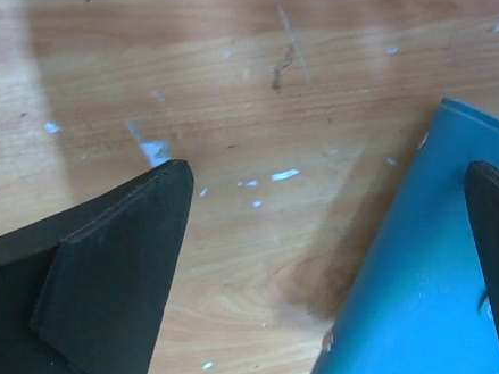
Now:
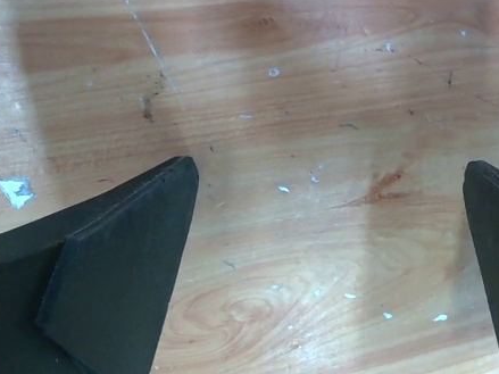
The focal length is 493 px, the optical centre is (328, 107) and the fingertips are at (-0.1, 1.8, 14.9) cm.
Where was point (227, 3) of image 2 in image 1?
out of view
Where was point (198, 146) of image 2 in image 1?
[318, 117]
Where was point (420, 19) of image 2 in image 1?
out of view
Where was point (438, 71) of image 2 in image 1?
out of view
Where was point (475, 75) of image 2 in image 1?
out of view
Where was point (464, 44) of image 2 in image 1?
out of view
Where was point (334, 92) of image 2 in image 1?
[445, 70]
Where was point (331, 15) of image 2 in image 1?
out of view
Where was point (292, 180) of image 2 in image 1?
[400, 153]
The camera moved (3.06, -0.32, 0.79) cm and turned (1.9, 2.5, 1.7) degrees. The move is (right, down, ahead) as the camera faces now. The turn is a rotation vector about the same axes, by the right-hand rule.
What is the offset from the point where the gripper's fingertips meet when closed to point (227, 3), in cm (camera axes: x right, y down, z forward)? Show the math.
Same point in image 1: out of view, so can't triangulate
Estimated depth ~ 14.4 cm
Right of the camera = (x - centre x) * depth / focal length = (227 - 328) * 14.4 / 493 = -3.0 cm
Down from the camera = (y - centre y) * depth / focal length = (3 - 107) * 14.4 / 493 = -3.0 cm
From the fingertips = (right, down, depth) - fingertips = (-3.0, -3.0, 14.4) - (-0.1, 1.8, 14.9) = (-2.9, -4.8, -0.5) cm
If I closed now, would that point be between the fingertips? no
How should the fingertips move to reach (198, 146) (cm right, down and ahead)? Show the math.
Same point in image 1: (318, 117)
Lens distortion: small
Corrected for the turn = (318, 117) rotated by (-1.9, -2.5, -1.7) degrees = (297, 134)
Disparity in x = 297 - 198 = 99 px
Pixels from centre = 297 - 328 = -31 px
Depth = (focal length * move right - pixels from centre * move ahead) / disparity = (493 * 3.06 - (-31) * 0.79) / 99 = (1508.58 - (-24.49)) / 99 = 1533.07 / 99 = 15.5 cm
Right of the camera = (x - centre x) * depth / focal length = (198 - 328) * 15.5 / 493 = -4.1 cm
Down from the camera = (y - centre y) * depth / focal length = (146 - 107) * 15.5 / 493 = 1.2 cm
From the fingertips = (right, down, depth) - fingertips = (-4.1, 1.2, 15.5) - (-0.1, 1.8, 14.9) = (-4.0, -0.6, 0.6) cm
If I closed now, would that point be between the fingertips? maybe
